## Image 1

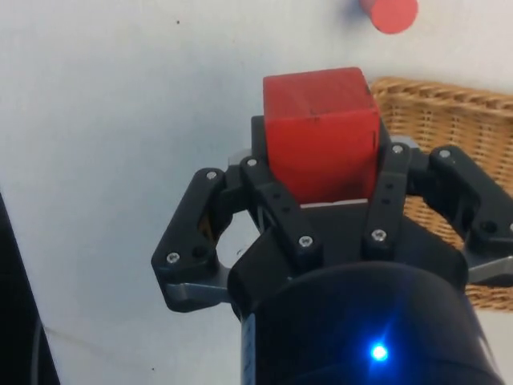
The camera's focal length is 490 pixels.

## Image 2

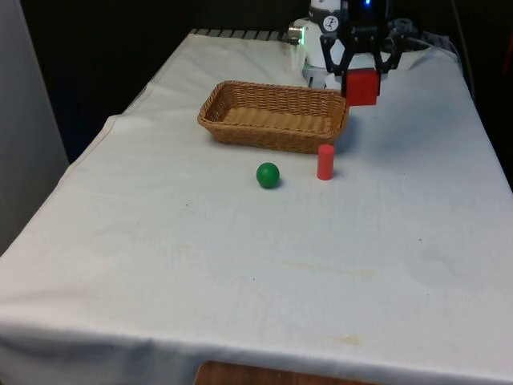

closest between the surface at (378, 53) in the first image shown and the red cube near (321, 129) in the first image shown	red cube near (321, 129) in the first image shown
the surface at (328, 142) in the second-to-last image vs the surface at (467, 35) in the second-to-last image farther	surface at (467, 35) in the second-to-last image
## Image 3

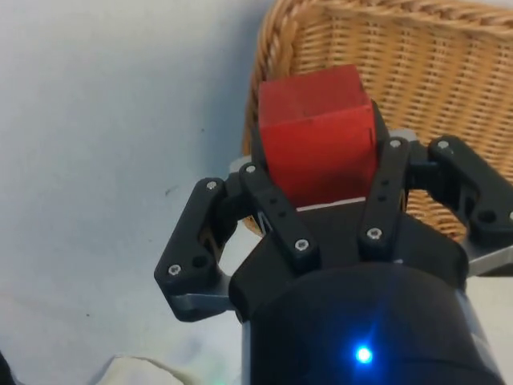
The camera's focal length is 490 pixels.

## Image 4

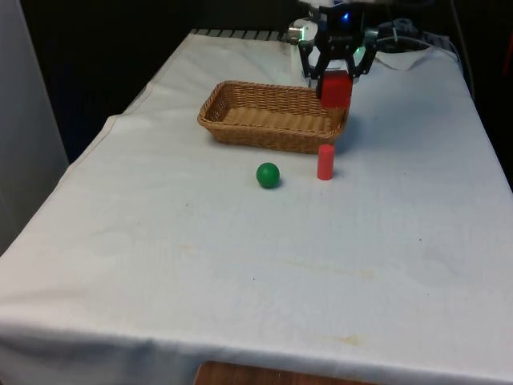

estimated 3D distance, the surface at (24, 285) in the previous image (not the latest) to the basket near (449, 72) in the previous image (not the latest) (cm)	44.5
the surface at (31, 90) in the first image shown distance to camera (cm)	39.9
